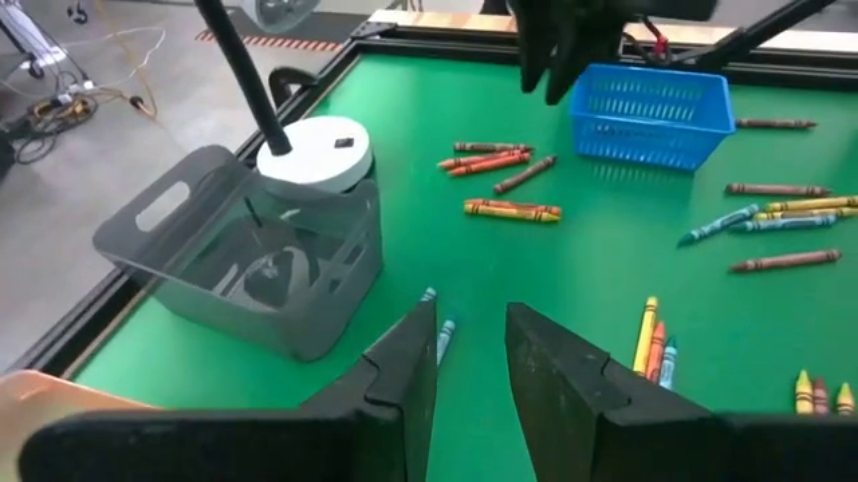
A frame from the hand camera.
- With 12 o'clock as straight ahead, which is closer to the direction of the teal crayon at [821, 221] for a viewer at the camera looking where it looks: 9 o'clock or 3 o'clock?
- 3 o'clock
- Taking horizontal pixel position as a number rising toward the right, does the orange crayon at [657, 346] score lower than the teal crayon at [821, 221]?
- yes
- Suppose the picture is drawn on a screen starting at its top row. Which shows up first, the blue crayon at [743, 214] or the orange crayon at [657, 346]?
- the blue crayon
